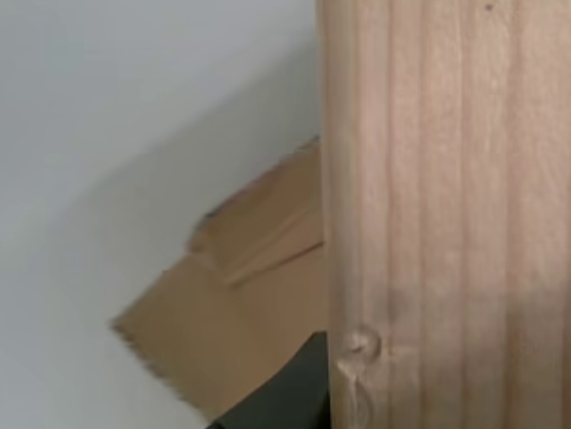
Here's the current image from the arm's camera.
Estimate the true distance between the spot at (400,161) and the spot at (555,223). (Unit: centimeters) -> 1.6
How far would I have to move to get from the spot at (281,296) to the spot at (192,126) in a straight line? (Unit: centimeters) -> 12.5
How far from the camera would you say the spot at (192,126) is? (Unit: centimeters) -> 40.5
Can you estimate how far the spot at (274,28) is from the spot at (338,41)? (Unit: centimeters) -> 36.6
